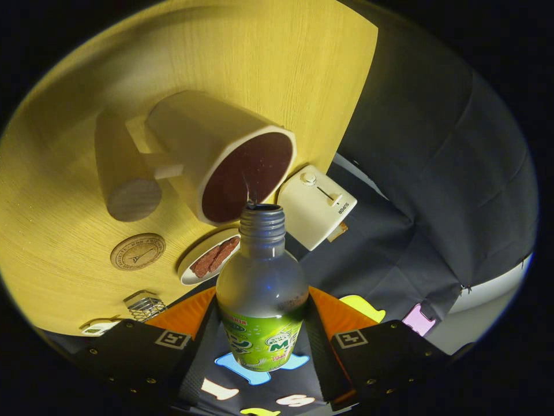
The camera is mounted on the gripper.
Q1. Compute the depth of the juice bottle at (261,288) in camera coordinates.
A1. 9.6 cm

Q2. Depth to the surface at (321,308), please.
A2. 10.2 cm

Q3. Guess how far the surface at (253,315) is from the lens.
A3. 9.2 cm

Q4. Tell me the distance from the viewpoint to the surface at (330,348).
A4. 6.2 cm

